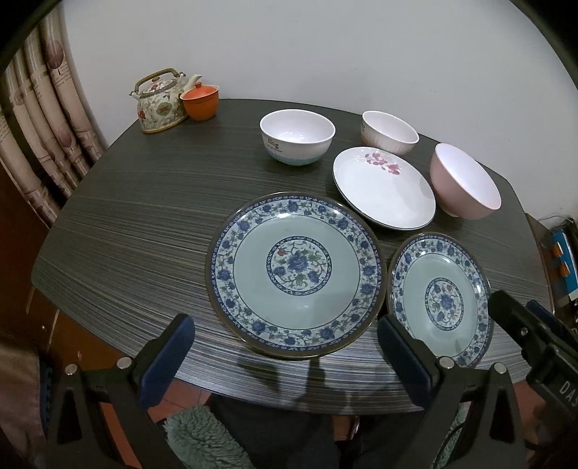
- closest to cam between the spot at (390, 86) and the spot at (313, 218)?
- The spot at (313, 218)
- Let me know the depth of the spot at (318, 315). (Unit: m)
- 0.215 m
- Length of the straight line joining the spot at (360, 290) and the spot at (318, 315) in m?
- 0.053 m
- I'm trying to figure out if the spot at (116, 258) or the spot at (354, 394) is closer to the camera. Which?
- The spot at (354, 394)
